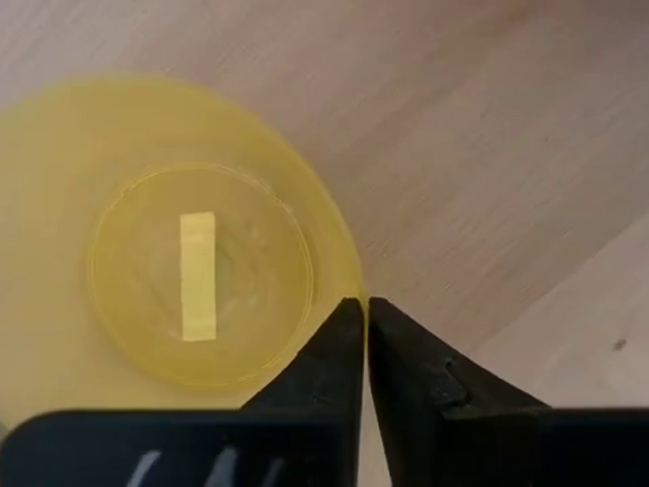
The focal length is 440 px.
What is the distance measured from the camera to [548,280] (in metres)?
0.187

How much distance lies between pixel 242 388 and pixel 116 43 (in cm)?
12.5

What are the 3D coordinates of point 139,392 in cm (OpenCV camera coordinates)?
(-6.6, 5.3, 15.5)

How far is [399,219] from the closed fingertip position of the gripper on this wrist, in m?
0.060

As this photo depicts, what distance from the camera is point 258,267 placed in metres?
0.160

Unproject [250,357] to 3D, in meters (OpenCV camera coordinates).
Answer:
(-0.027, 0.042, 0.160)

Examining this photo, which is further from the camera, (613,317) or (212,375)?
(613,317)

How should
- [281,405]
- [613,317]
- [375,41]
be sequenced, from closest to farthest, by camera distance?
1. [281,405]
2. [375,41]
3. [613,317]

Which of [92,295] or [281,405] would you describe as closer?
[281,405]

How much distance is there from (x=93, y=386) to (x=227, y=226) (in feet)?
0.237

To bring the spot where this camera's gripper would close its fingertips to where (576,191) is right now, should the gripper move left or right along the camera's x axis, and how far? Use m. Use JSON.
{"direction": "right", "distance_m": 0.080}

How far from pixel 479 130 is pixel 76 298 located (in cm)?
15.4

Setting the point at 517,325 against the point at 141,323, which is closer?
the point at 141,323

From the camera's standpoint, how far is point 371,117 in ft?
0.490

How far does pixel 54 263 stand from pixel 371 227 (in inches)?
4.46

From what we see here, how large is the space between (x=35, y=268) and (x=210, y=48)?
97 millimetres

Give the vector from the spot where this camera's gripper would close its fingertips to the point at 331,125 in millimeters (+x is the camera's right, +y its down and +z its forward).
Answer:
(-8, -61, 41)

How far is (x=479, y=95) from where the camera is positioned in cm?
14.7

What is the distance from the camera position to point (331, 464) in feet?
0.117

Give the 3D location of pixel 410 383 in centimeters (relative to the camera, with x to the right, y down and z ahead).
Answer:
(1.4, 2.3, 7.1)

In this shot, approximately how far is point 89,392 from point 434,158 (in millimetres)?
145

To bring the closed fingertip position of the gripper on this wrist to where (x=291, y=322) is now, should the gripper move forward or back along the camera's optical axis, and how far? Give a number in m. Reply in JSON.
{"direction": "forward", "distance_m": 0.050}

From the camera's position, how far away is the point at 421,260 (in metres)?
0.162

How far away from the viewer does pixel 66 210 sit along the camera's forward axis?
0.152 m

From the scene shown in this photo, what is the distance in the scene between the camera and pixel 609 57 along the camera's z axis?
0.482 feet

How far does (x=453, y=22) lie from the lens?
0.140 m

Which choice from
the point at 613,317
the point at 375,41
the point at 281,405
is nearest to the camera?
the point at 281,405
